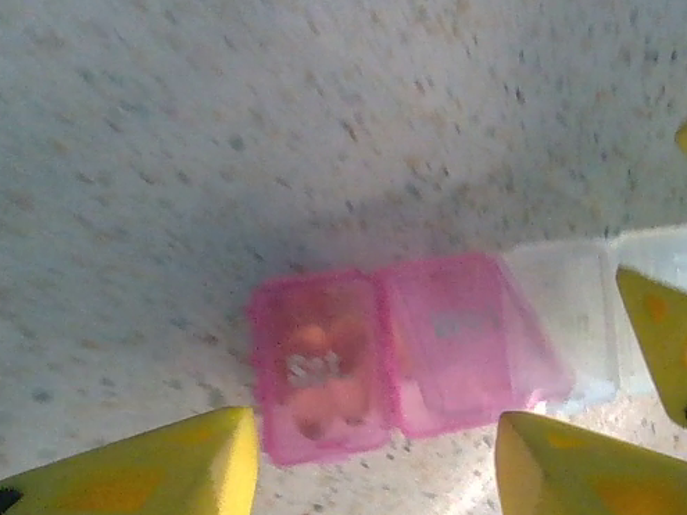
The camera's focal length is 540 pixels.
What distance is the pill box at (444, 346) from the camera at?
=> Around 119 mm.
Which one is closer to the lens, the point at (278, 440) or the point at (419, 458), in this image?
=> The point at (278, 440).
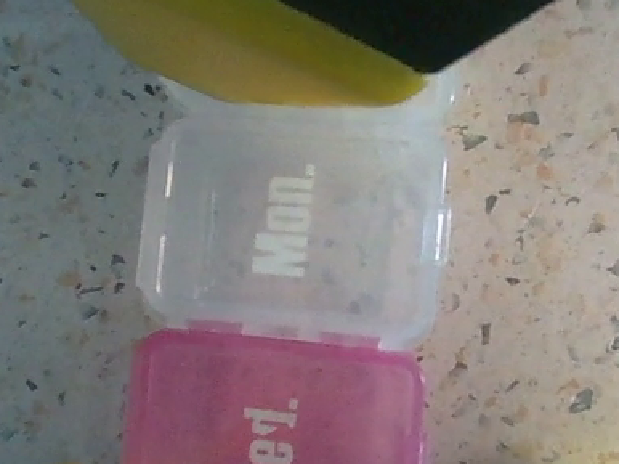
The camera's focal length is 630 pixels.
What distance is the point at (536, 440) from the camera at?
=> Around 95 mm.
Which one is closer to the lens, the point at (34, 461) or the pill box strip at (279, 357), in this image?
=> The pill box strip at (279, 357).
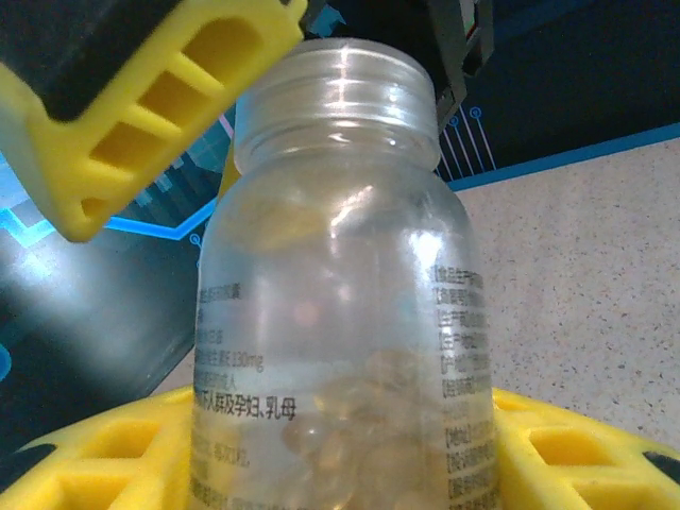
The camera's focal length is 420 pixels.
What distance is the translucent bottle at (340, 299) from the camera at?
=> Around 52 mm.
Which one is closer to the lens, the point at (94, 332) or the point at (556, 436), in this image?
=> The point at (556, 436).
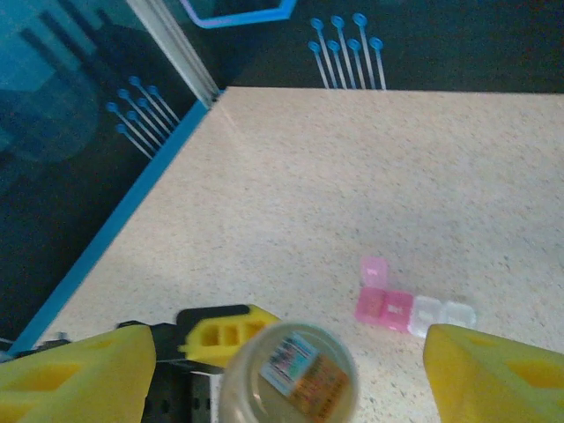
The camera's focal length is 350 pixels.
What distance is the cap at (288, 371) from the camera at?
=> Around 111 mm.
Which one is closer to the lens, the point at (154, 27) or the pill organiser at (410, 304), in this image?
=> The pill organiser at (410, 304).
